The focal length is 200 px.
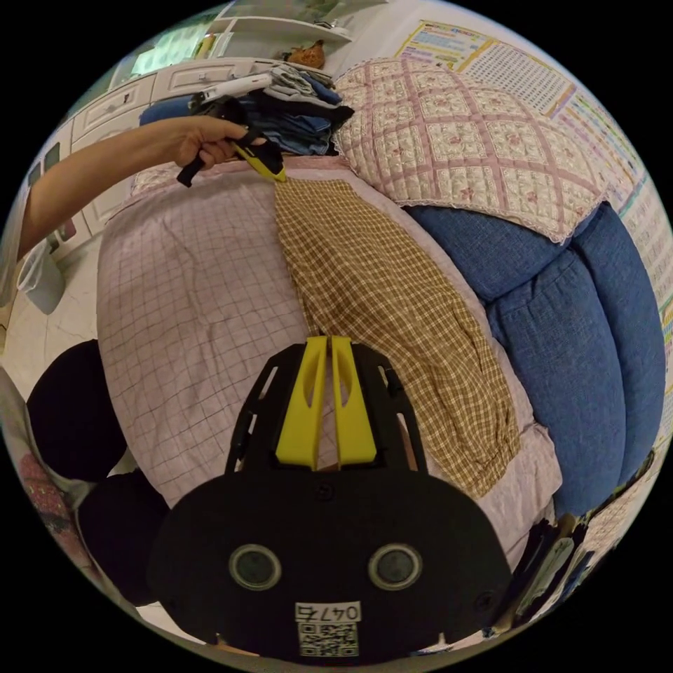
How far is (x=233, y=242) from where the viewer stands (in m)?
0.239

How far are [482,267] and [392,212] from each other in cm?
25.1

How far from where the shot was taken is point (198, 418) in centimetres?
15.0

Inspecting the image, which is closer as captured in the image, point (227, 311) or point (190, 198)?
point (227, 311)

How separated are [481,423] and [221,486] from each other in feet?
0.906

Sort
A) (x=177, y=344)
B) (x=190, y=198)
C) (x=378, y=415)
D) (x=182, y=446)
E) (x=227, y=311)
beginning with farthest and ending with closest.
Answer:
1. (x=190, y=198)
2. (x=227, y=311)
3. (x=177, y=344)
4. (x=182, y=446)
5. (x=378, y=415)

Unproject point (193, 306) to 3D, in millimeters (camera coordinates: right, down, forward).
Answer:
(-168, -41, 188)

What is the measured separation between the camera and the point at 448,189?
31.7 cm

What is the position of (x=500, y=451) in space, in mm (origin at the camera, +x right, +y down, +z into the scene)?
(233, 156, 201)

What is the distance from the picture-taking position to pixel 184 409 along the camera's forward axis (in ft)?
0.486

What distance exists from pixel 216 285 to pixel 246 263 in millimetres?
52

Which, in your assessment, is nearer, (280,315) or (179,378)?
(179,378)

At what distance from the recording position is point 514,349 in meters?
0.346

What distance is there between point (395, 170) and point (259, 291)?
46.5cm

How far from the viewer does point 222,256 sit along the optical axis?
225 millimetres

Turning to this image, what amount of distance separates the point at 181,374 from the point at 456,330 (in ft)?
1.099

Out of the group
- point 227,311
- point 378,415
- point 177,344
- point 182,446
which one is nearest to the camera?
point 378,415

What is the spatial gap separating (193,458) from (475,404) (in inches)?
12.21

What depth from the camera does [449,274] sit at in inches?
15.59

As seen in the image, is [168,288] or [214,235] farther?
[214,235]

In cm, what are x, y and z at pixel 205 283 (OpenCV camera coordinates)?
(-16.5, -7.3, 20.4)

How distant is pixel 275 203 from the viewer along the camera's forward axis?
294mm

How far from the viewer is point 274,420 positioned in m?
0.069
